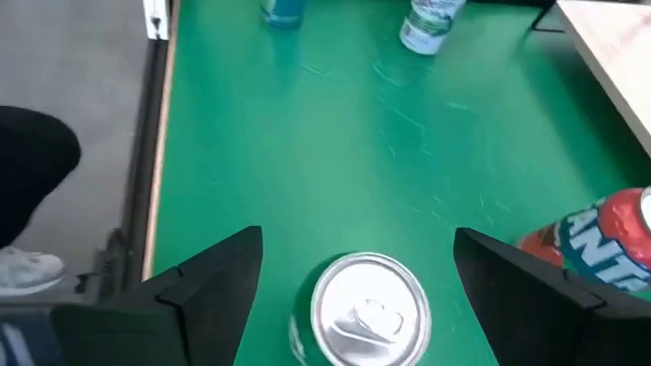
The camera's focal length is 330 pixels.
[request] What distance is the green Sprite can seen at column 360, row 320 from the robot's fingertips (metres)?
[reply] 0.072
[request] What distance is the red can seen at column 595, row 243 from the robot's fingertips (metres)?
[reply] 0.206
